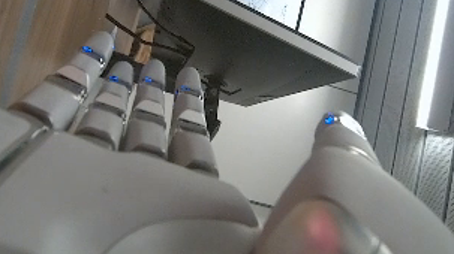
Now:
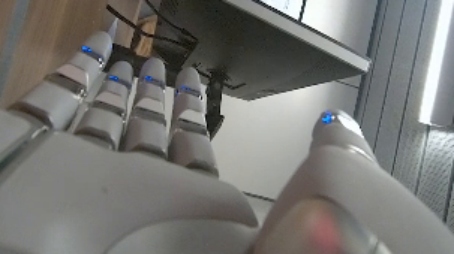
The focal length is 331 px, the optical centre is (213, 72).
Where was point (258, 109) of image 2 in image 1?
[256, 114]
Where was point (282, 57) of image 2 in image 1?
[276, 63]
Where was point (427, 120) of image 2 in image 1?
[424, 124]
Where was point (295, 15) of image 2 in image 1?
[291, 22]
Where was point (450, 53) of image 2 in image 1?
[445, 58]
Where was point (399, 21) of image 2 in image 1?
[395, 27]
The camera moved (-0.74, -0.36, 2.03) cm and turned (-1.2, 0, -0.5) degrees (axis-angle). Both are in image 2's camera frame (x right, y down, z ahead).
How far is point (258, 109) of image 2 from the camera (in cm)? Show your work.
In image 1: (256, 114)
Lens distortion: small
Corrected for the turn = (256, 114) rotated by (1.2, 0, 0.5) degrees = (256, 107)
Shift in x = 256 - 258 = -2 px, too small to triangulate
Depth by eye: about 233.6 cm
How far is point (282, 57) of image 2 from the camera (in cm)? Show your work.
In image 1: (276, 63)
Lens distortion: small
Corrected for the turn = (276, 63) rotated by (1.2, 0, 0.5) degrees = (276, 57)
Shift in x = 276 - 282 = -6 px, too small to triangulate
Depth by eye: about 62.7 cm
